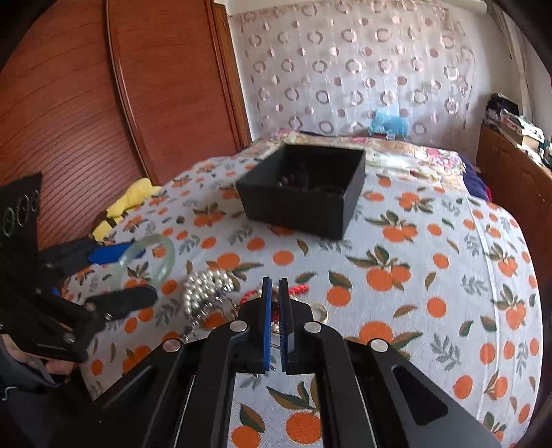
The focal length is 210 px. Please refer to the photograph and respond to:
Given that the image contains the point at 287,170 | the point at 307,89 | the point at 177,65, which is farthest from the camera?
the point at 307,89

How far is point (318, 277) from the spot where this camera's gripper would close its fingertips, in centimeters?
7.4

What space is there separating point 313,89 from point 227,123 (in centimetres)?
105.4

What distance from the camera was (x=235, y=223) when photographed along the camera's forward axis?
10.81 inches

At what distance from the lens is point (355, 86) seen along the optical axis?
59.11 inches

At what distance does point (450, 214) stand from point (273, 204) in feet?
0.784

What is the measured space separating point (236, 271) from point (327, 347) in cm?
15.9

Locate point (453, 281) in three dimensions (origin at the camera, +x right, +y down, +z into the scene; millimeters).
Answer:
(175, 48, 150)

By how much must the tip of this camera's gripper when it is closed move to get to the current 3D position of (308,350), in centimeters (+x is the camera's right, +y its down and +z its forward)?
(1.1, 0.8, -5.9)

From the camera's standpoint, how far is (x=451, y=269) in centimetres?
15.9

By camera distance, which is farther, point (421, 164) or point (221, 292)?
point (421, 164)

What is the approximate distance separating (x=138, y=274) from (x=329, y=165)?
11.87 inches

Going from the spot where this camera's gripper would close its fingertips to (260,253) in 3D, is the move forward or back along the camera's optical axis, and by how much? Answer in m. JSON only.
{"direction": "forward", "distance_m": 0.099}

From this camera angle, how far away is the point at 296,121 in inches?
78.08

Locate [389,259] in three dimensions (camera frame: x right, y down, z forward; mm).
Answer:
(114, 27, 189)

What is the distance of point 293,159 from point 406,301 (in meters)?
0.251

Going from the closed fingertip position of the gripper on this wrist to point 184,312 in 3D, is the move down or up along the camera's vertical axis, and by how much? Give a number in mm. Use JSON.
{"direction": "down", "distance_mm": 41}

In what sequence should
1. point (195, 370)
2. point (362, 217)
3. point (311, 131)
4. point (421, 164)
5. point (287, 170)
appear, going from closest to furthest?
1. point (195, 370)
2. point (362, 217)
3. point (287, 170)
4. point (421, 164)
5. point (311, 131)

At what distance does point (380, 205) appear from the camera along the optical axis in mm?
253

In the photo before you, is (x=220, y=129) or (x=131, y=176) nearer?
(x=131, y=176)

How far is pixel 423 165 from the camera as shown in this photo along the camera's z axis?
0.903m

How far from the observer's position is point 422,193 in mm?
255

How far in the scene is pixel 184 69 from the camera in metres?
0.807

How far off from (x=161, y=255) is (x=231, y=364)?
237mm

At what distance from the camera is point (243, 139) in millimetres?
1394

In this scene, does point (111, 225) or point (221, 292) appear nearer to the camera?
point (221, 292)

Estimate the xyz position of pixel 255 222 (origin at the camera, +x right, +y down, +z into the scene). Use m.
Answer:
(-0.024, -0.012, 0.268)
